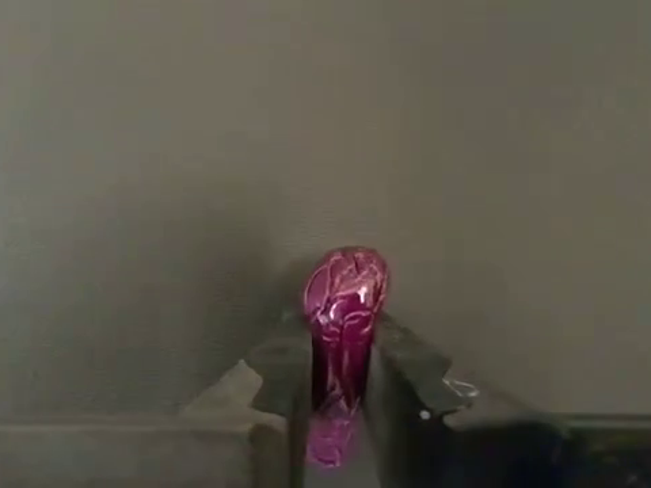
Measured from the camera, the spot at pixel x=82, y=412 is 3.8 in away.
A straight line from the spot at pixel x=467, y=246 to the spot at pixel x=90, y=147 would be 3.9 in long.
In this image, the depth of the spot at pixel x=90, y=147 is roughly 4.0 in.
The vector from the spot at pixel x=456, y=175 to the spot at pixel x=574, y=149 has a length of 1.5 in.
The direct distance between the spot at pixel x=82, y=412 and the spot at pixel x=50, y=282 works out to 1.2 in.
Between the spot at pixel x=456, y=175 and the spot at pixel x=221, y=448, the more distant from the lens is the spot at pixel x=456, y=175.
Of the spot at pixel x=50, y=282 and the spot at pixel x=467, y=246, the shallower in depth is the spot at pixel x=50, y=282.
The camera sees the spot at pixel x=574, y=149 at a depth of 5.2 in.
